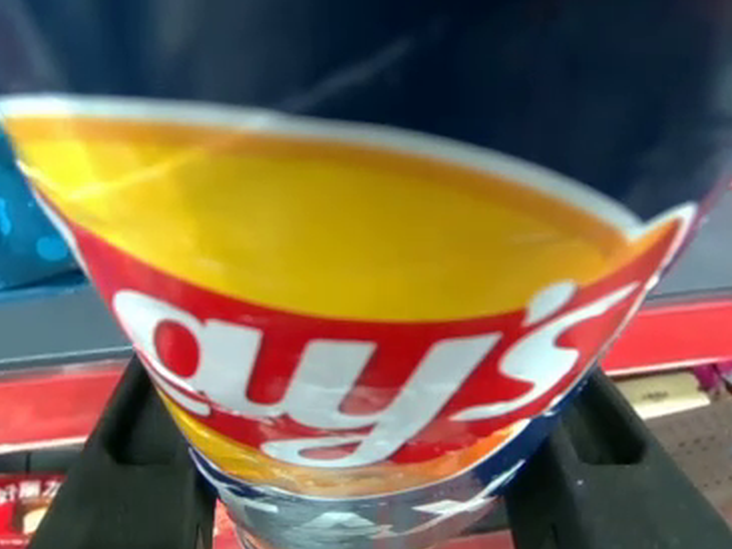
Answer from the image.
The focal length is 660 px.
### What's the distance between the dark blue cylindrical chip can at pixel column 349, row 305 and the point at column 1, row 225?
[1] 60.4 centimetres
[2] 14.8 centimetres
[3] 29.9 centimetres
3

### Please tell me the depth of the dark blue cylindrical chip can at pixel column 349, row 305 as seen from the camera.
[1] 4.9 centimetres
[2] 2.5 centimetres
1

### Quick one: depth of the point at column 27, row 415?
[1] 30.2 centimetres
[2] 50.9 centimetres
1

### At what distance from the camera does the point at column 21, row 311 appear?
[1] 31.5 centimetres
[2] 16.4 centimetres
1

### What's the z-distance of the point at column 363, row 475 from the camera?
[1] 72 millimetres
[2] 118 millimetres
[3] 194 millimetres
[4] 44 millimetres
1

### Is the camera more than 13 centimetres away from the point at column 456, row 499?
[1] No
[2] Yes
1

